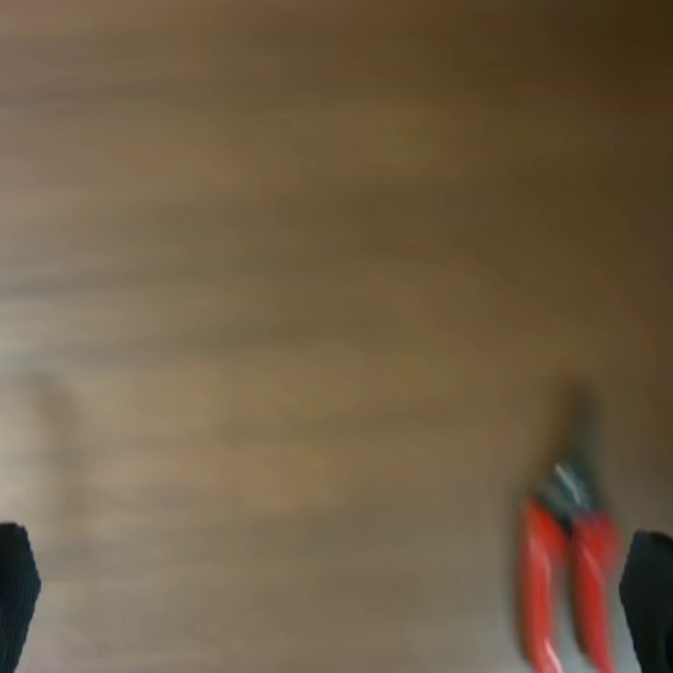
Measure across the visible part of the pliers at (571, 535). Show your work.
Physical size ~ 5.8 cm
Opposite edges: (523, 534), (616, 537)
Size in pixels = sqrt((616 - 523)**2 + (537 - 534)**2) = 93 px
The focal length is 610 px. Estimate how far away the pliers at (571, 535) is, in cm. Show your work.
Depth = focal length * physical size / size in pixels = 610 * 5.8 / 93 = 38.0 cm
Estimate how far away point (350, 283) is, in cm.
38.2
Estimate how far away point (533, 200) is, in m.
0.393
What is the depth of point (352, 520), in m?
0.363
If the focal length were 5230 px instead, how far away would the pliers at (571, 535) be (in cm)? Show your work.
Depth = focal length * physical size / size in pixels = 5230 * 5.8 / 93 = 326.2 cm
